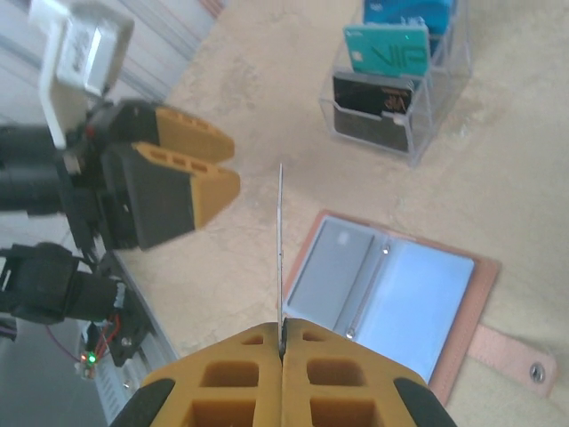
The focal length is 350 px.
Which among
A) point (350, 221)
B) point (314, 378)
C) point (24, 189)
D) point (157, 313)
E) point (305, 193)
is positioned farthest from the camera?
point (157, 313)

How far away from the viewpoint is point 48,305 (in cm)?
40.3

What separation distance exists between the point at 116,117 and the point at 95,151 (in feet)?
0.098

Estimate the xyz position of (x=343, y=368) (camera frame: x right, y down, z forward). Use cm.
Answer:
(1.3, 3.3, 7.2)

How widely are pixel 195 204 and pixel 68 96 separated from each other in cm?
9.1

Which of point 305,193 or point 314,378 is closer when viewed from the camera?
point 314,378

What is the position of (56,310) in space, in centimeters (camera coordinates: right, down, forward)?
(-26.8, 11.7, 41.2)

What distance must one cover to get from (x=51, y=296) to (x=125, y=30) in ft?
1.146

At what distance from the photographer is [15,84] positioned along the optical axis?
590 millimetres

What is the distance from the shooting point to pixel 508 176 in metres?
0.254

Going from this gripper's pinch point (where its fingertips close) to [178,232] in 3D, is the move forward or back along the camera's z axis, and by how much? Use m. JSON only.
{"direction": "forward", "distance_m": 0.110}

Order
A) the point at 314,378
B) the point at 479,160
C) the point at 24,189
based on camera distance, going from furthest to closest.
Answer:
1. the point at 479,160
2. the point at 24,189
3. the point at 314,378

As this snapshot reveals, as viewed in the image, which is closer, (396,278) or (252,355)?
(252,355)

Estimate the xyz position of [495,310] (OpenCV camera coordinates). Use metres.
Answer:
(0.140, 0.065, 0.228)

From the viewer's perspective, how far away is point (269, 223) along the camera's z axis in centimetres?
38.4

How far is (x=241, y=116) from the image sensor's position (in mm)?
497

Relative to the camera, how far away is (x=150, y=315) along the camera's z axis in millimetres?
450

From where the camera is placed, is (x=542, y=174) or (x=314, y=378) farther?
(x=542, y=174)

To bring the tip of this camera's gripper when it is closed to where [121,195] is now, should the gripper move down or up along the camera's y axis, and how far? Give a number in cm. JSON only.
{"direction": "up", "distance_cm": 4.3}

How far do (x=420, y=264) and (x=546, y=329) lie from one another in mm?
83

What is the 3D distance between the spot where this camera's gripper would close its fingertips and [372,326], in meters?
0.194

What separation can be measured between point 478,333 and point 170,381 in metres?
0.228

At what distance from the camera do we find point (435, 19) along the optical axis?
0.274 metres

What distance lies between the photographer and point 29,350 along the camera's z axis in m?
0.630

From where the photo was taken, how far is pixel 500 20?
1.008ft

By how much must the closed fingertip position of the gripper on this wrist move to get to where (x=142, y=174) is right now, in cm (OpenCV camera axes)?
(-7.4, -5.3, 8.9)

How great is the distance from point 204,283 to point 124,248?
21.2 centimetres
